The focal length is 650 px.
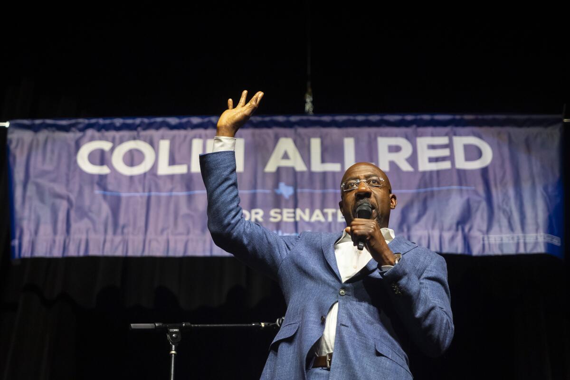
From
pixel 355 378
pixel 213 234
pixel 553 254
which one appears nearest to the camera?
pixel 355 378

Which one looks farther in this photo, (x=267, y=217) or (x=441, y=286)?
(x=267, y=217)

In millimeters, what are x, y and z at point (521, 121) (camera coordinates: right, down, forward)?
(1274, -367, 3514)

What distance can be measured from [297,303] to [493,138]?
2.03m

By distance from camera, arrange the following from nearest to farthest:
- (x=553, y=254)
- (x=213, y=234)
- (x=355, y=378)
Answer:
1. (x=355, y=378)
2. (x=213, y=234)
3. (x=553, y=254)

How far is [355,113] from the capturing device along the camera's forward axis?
12.6ft

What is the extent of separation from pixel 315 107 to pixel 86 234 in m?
1.56

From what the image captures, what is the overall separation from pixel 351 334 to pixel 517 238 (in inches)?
71.4

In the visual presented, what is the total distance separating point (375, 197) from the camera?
2.16 m

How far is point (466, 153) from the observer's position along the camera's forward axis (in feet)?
11.5

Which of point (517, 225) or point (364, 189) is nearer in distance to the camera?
point (364, 189)

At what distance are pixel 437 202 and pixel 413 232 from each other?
0.22m

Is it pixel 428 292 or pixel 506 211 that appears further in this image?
pixel 506 211

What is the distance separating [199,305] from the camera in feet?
11.8

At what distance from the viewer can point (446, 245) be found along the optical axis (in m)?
3.28

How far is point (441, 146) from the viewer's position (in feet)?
11.6

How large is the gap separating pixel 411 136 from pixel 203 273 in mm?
1379

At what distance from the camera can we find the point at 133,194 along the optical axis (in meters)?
3.51

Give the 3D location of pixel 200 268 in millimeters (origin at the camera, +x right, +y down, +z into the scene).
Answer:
(-475, 443, 3678)

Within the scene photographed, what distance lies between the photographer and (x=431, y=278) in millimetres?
1946

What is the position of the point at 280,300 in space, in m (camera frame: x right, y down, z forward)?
(-0.02, 0.62, 3.65)

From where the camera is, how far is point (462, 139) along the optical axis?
3525 mm

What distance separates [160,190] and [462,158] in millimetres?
1626
